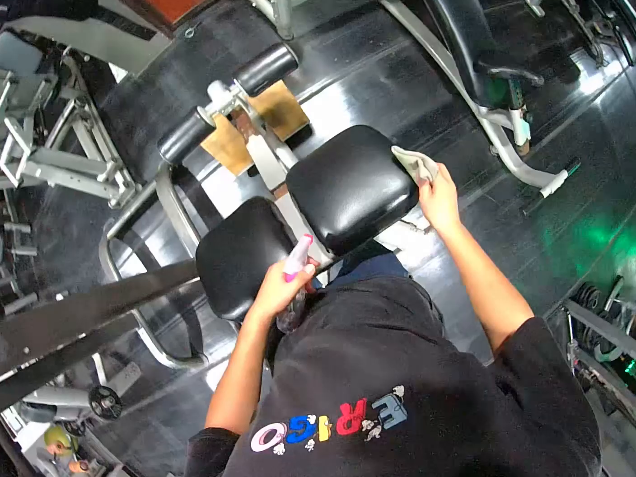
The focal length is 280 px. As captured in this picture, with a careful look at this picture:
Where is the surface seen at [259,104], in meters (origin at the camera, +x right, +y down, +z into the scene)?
(-0.230, -0.531, 0.987)

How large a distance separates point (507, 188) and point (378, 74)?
0.87 m

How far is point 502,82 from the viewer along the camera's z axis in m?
0.84

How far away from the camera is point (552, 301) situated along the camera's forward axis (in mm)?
1204

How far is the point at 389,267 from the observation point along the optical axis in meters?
0.61

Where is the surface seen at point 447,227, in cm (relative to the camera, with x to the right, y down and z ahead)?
(21.7, -2.1, 43.1)

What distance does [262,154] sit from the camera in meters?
0.77

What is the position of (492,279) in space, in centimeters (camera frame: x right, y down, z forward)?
(25.3, 5.7, 34.2)

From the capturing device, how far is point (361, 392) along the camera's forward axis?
0.738 ft

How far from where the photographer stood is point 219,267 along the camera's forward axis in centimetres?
61.3

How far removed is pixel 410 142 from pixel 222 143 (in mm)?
878

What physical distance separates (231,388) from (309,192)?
40.2 cm

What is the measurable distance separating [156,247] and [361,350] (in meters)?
1.44

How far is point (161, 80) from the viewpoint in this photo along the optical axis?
129.8 centimetres

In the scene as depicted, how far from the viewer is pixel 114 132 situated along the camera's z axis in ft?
4.23

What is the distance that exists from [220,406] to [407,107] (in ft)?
4.55

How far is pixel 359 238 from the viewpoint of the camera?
0.53m

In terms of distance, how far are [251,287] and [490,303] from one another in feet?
1.50
